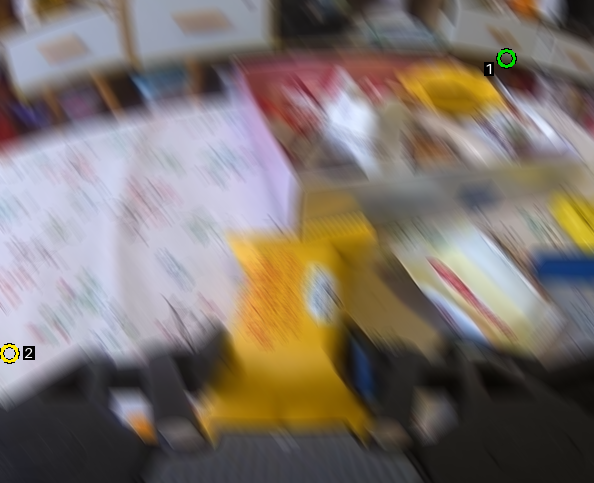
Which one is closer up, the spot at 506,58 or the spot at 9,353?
The spot at 9,353.
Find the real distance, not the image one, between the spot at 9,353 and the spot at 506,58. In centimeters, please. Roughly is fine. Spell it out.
One hundred forty-three centimetres.
